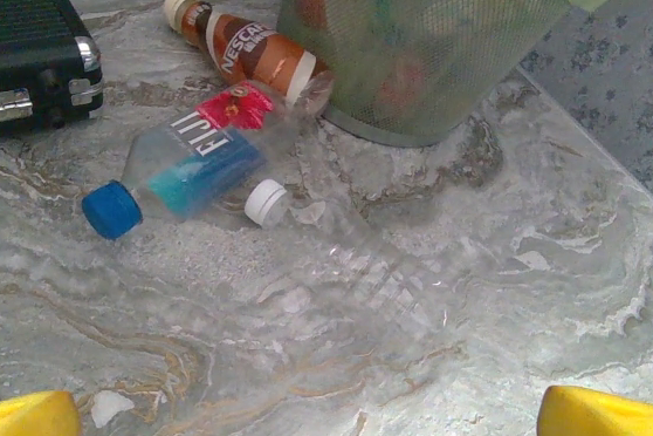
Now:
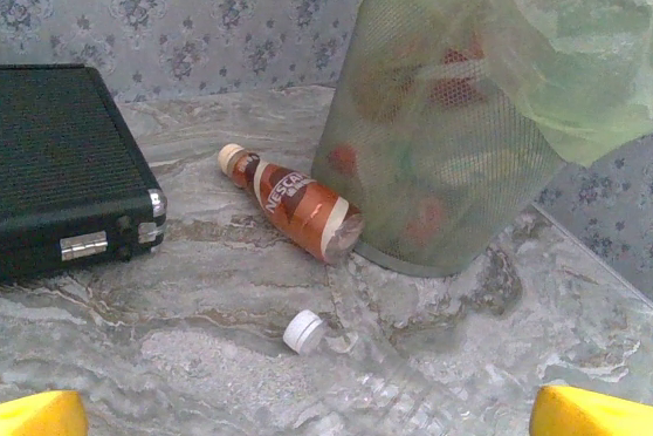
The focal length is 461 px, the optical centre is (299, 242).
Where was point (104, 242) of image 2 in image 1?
[28, 102]
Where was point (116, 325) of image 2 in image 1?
[54, 199]
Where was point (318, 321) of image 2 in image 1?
[283, 191]
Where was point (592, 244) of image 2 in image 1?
[579, 115]
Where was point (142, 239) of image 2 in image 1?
[75, 101]
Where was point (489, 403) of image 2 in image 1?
[462, 275]
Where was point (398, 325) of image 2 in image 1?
[371, 197]
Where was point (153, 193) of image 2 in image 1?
[82, 43]
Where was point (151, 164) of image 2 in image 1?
[85, 15]
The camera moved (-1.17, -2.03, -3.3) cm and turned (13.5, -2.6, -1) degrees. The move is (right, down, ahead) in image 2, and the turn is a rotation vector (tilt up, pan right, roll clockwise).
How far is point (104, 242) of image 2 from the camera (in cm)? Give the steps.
Match in image 1: (28, 102)
Lens distortion: small
Without the rotation = (28, 102) rotated by (-13.5, 2.6, 1) degrees = (67, 212)
Parallax in x = 67 − 104 = -37 px
Pixels from centre = 67 − 299 = -232 px
Depth = (focal length × move right − pixels from centre × move ahead) / parallax = (461 × (-1.17) − (-232) × (-3.3)) / (-37) = (-539.37 − 765.6) / (-37) = -1304.97 / (-37) = 35.3 cm
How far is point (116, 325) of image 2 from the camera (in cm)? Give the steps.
Match in image 1: (54, 199)
Lens distortion: small
Without the rotation = (54, 199) rotated by (-13.5, 2.6, 1) degrees = (79, 304)
Parallax in x = 79 − 116 = -37 px
Pixels from centre = 79 − 299 = -220 px
Depth = (focal length × move right − pixels from centre × move ahead) / parallax = (461 × (-1.17) − (-220) × (-3.3)) / (-37) = (-539.37 − 726) / (-37) = -1265.37 / (-37) = 34.2 cm
